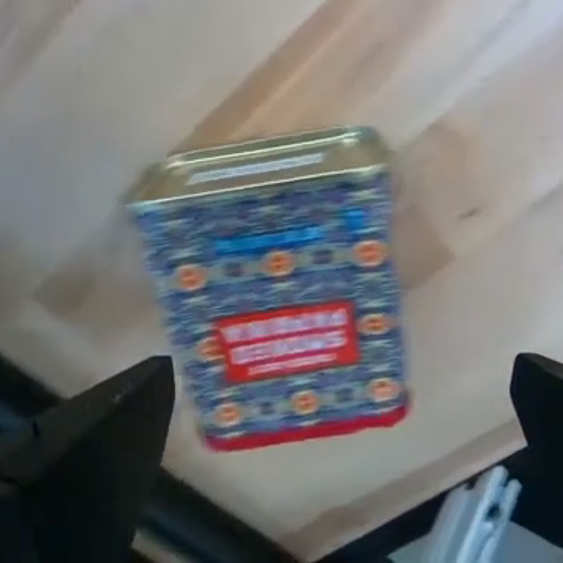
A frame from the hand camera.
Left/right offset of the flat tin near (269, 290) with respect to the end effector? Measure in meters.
0.017 left
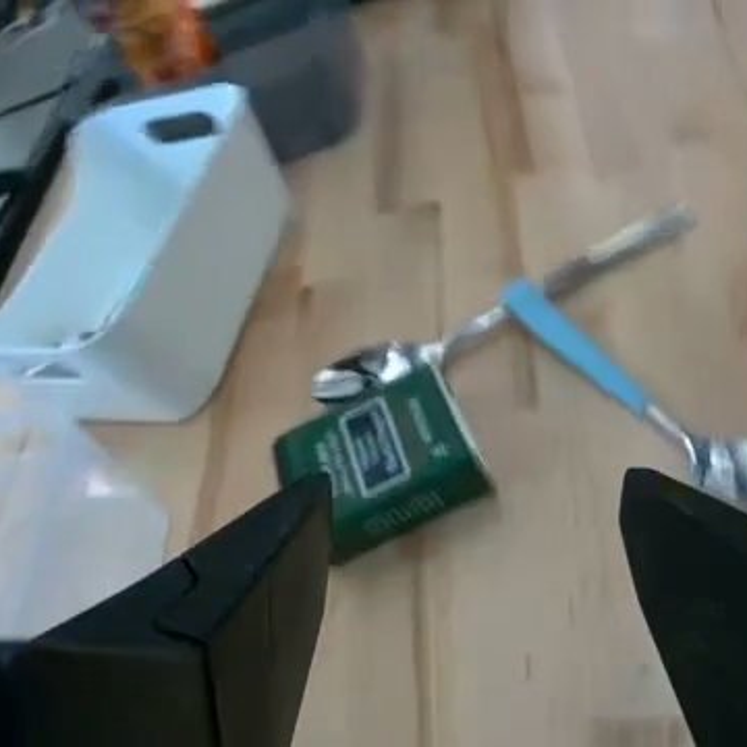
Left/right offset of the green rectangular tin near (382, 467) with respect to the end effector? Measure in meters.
0.024 left
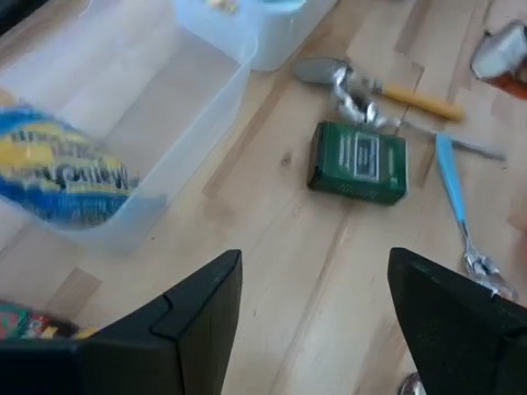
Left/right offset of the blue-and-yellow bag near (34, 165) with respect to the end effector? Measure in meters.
0.142 left
